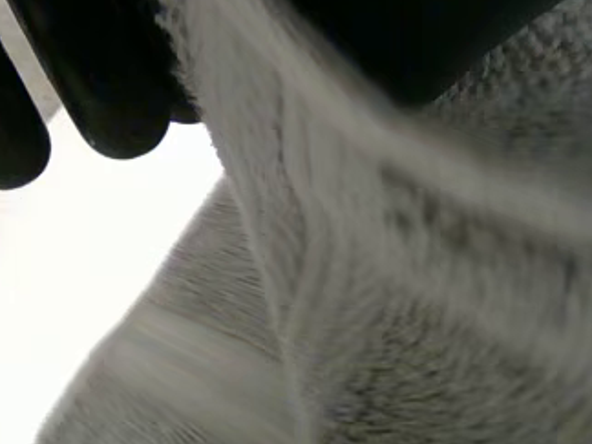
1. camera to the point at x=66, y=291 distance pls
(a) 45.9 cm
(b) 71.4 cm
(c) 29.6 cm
(a)
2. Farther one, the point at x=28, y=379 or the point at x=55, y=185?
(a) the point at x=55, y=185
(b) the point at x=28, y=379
(a)
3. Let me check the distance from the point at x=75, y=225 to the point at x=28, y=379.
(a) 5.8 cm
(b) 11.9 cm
(b)
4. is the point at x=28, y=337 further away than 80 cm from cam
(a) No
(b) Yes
(a)
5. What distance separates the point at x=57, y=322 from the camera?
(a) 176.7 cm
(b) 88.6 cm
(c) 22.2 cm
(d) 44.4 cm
(d)
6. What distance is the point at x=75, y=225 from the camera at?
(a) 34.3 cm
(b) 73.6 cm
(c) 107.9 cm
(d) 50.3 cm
(d)
